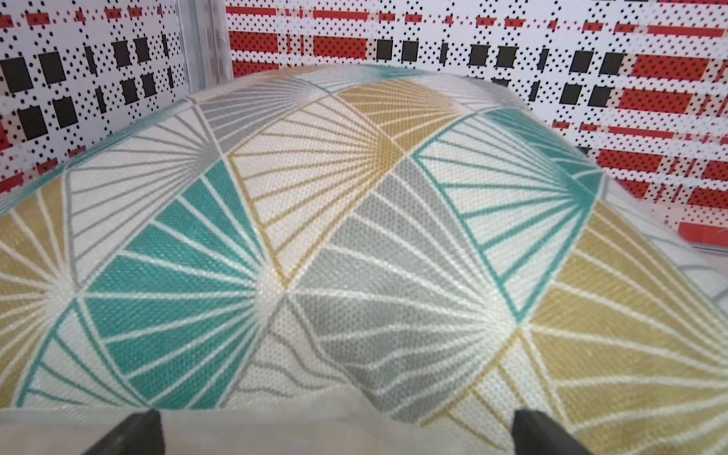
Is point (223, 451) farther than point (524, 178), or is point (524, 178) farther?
point (223, 451)

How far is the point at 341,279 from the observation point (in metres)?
0.13

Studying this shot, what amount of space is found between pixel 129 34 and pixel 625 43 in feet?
1.70

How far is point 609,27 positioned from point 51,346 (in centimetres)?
52.9

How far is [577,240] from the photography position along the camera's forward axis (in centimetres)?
14.7

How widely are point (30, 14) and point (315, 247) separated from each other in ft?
1.01

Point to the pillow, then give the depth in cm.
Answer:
(314, 263), 13.2 cm

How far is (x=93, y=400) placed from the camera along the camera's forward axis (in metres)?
0.14

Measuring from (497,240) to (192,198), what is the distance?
0.12m

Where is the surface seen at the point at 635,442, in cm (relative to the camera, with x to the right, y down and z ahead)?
(8.6, 6.4, 13.0)

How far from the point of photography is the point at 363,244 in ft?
0.44

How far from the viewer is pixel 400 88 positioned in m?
0.23

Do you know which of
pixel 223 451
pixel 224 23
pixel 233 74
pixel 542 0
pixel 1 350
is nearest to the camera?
pixel 1 350

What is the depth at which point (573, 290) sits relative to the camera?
0.14 m

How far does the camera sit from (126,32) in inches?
13.81

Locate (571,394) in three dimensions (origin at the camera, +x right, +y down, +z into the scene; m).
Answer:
(0.067, 0.051, 0.131)

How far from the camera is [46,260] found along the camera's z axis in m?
0.14
